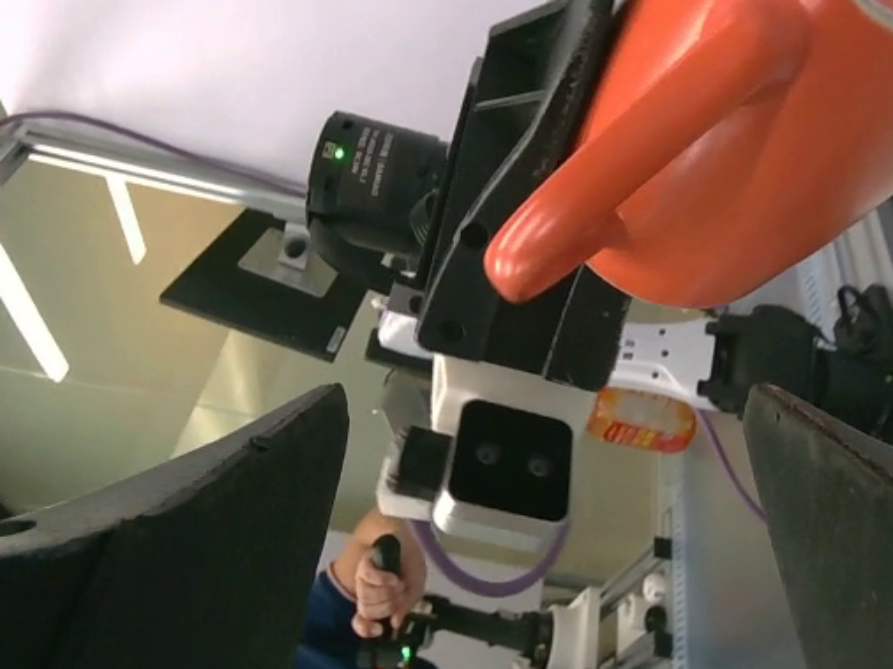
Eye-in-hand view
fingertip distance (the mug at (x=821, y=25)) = 85 mm
